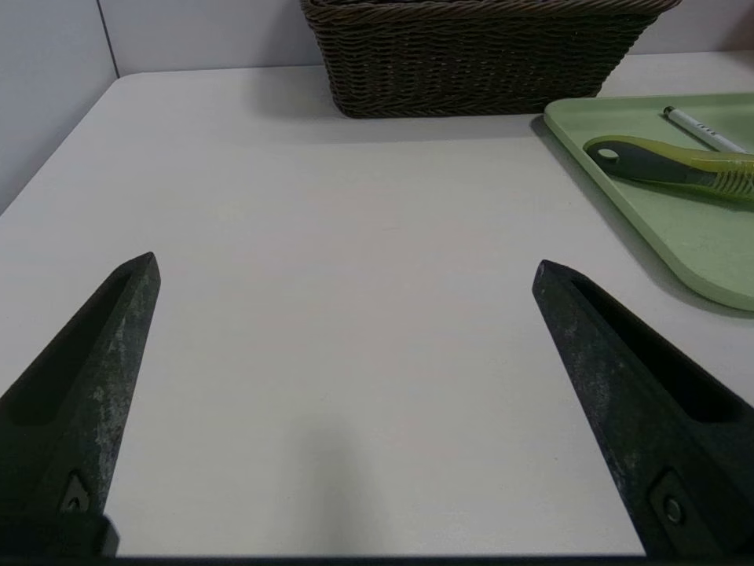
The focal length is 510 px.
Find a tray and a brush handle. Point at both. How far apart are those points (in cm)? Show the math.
Tray: at (708, 237), depth ≈ 30.5 cm
Brush handle: at (692, 166), depth ≈ 32.5 cm
Offset across the image ≈ 4.8 cm
Depth offset = 32.5 - 30.5 = 2.0 cm
Straight-line distance = sqrt(offset across the image^2 + depth offset^2) = sqrt(4.8^2 + 2.0^2) = 5.2 cm
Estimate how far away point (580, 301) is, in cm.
10.3
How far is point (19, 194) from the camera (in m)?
0.387
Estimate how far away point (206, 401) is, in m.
0.231
